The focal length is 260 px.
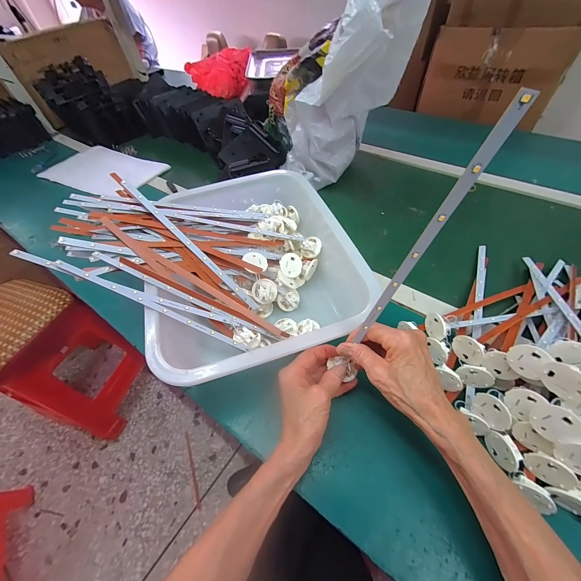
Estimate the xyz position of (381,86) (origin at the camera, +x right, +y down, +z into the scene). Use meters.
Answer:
(0.169, -0.379, 0.485)

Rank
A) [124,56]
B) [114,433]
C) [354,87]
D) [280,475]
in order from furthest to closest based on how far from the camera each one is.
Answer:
[124,56]
[114,433]
[354,87]
[280,475]

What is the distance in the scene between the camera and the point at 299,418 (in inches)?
10.62

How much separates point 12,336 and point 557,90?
8.266 feet

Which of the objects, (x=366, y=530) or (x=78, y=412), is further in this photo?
(x=78, y=412)

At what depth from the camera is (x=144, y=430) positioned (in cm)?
103.9

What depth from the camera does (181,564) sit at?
0.769 ft

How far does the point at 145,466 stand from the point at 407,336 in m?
1.132

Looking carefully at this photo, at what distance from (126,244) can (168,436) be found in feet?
3.052

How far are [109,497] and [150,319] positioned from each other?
1001 mm

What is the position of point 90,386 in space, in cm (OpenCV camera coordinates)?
(-89.9, 43.0, 117.6)

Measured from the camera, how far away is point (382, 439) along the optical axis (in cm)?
30.9

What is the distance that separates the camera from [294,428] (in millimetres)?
269

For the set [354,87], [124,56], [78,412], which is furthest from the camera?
[124,56]

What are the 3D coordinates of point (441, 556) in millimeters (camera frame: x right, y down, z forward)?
(146, 257, 253)

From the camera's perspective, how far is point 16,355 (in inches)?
27.07

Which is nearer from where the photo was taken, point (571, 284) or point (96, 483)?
point (571, 284)

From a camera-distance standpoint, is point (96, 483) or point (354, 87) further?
point (96, 483)

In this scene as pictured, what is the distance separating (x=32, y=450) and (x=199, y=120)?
1367 mm

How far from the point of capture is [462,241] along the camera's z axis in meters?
0.520

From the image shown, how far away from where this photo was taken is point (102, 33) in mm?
1029

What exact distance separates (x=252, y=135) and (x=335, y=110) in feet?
0.737

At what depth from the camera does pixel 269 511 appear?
0.841 ft
